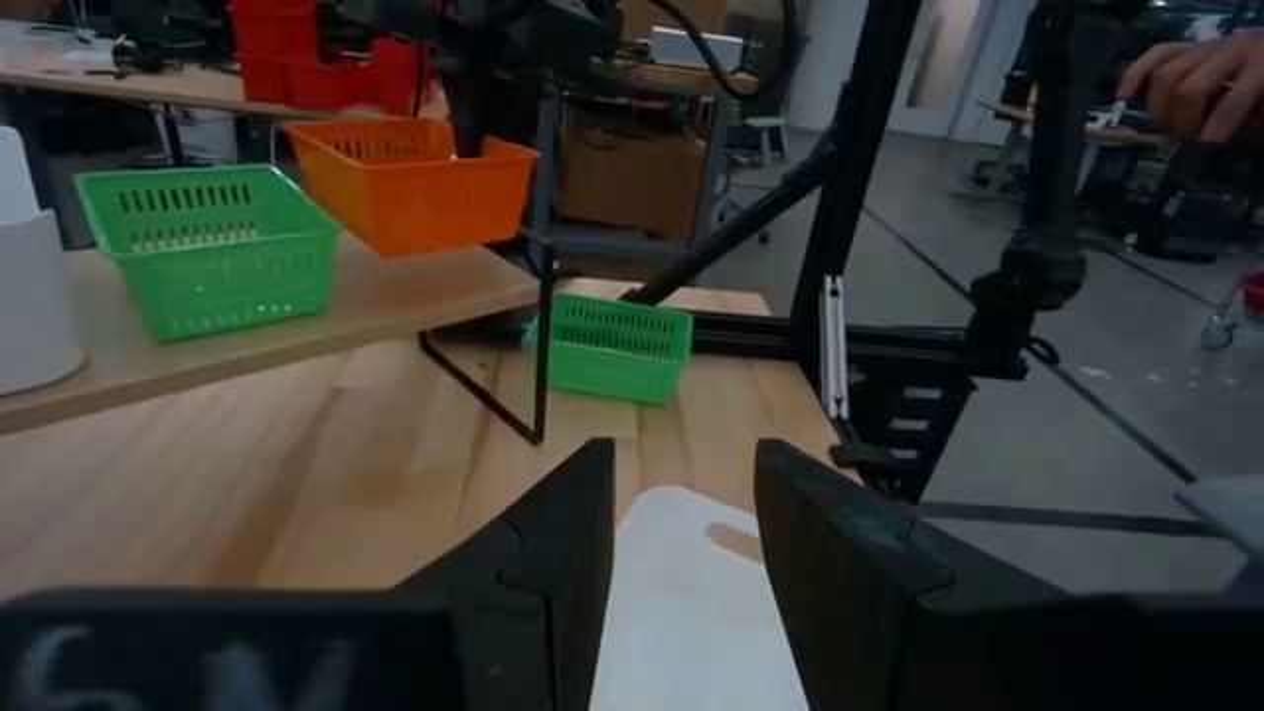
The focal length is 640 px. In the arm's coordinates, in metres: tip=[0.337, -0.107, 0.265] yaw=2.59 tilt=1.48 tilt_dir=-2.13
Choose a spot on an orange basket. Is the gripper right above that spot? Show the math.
Orange basket: pixel (423, 200)
Spot straight below the gripper: below the picture
Error right in the picture ≈ -0.127 m
Error up in the picture ≈ 0.266 m
Picture right, in the arm's axes = (cos(yaw), sin(yaw)) = (cos(2.59), sin(2.59)) = (-0.852, 0.524)
Picture up, in the arm's axes = (-sin(yaw), cos(yaw)) = (-0.524, -0.852)
Move = error right * picture right + error up * picture up = -0.127 * (-0.852, 0.524) + 0.266 * (-0.524, -0.852) = (-0.031, -0.293) m
New position = tip + move = (0.337, -0.107) + (-0.031, -0.293) = (0.306, -0.400) m
Distance to move = sqrt((-0.031)^2 + (-0.293)^2) = 0.295 m
Lined up (within 0.02 m)? 0.295 >= 0.02, so no
